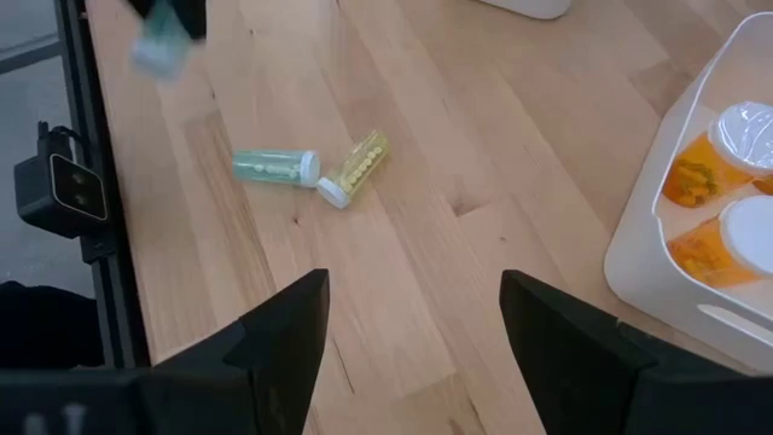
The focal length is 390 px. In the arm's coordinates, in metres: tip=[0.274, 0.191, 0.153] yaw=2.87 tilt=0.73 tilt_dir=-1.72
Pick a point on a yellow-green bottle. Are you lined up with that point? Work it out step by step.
Yellow-green bottle: at (358, 166)
Going straight down, the gripper lands at: (428, 333)
Gap right in the image ~ -0.050 m
Gap up in the image ~ 0.122 m
Image right, in the arm's axes = (cos(yaw), sin(yaw)) = (cos(2.87), sin(2.87)) = (-0.963, 0.268)
Image up, in the arm's axes = (-sin(yaw), cos(yaw)) = (-0.268, -0.963)
Move = gap right * image right + gap up * image up = -0.050 * (-0.963, 0.268) + 0.122 * (-0.268, -0.963) = (0.015, -0.131) m
Target = tip + move = (0.274, 0.191) + (0.015, -0.131) = (0.289, 0.060) m
Distance to move = sqrt(0.015**2 + (-0.131)**2) = 0.132 m
Lined up (within 0.02 m)? 0.132 >= 0.02, so no
